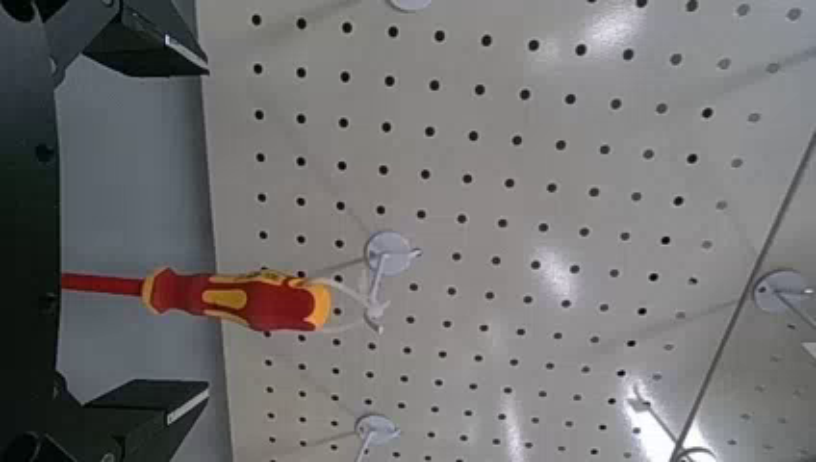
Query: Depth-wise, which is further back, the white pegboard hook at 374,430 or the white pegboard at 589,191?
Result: white pegboard hook
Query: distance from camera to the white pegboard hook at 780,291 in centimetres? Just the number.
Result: 29.7
